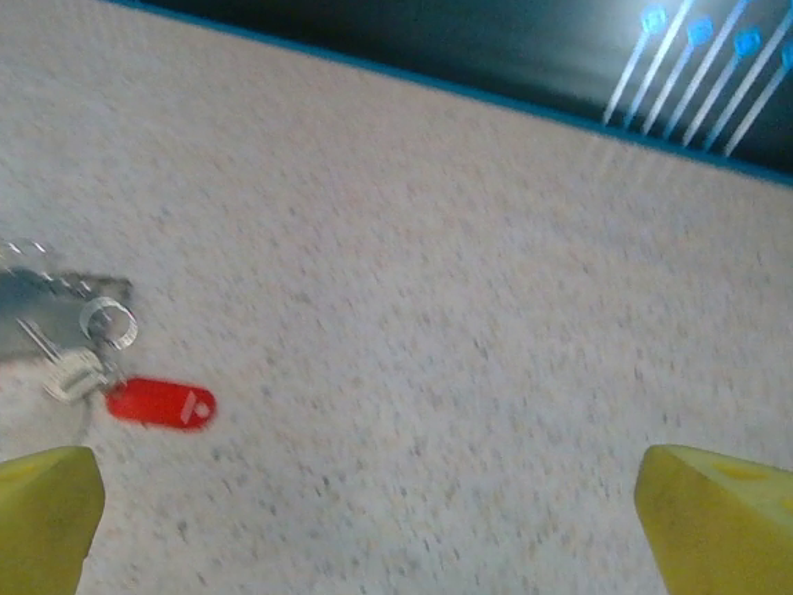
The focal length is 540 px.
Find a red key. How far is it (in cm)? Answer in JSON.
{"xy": [144, 399], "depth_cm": 24.2}
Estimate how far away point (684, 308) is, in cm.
32.6
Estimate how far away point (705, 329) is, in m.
0.32
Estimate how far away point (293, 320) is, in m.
0.28
